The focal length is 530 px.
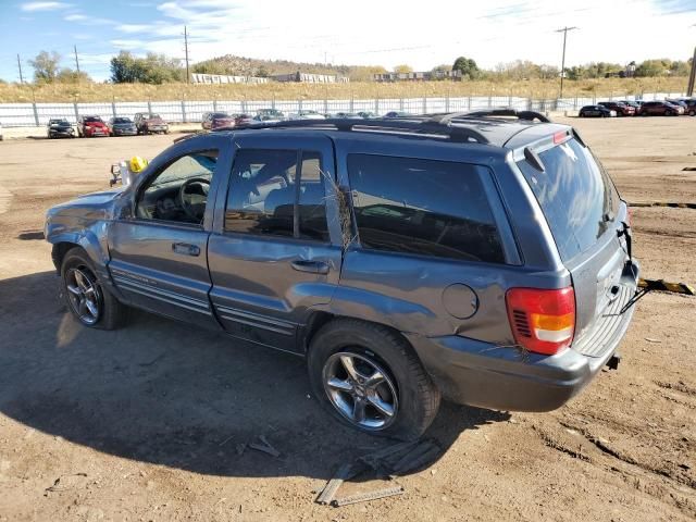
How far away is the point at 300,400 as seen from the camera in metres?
3.67

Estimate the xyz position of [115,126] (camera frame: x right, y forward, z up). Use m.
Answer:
(-16.04, 36.84, 9.28)

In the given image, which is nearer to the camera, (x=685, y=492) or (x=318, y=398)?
(x=685, y=492)

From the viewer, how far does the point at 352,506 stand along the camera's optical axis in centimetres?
272

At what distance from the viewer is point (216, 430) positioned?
11.1 feet

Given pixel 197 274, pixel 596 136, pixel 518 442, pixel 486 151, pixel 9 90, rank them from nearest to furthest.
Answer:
pixel 486 151 < pixel 518 442 < pixel 197 274 < pixel 596 136 < pixel 9 90

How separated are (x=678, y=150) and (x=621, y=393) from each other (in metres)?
18.1

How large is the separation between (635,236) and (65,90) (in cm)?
6738

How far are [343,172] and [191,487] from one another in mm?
1928

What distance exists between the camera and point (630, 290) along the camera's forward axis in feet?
11.3

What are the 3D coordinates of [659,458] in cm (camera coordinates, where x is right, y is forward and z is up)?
(173, 296, -109)

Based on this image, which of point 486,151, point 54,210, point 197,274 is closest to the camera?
point 486,151

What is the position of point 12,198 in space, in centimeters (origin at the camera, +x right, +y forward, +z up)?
(-776, 1233, 145)

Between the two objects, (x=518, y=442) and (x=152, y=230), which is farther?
(x=152, y=230)

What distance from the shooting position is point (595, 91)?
7938 centimetres

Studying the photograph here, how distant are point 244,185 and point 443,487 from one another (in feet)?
7.18

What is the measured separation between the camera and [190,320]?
4.02 metres

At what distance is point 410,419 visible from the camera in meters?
3.03

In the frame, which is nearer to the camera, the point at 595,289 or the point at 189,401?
the point at 595,289

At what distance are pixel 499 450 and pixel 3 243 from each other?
8155mm

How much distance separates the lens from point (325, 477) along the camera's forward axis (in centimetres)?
293

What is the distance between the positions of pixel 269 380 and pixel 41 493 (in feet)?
5.12

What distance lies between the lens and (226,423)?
3.44 meters
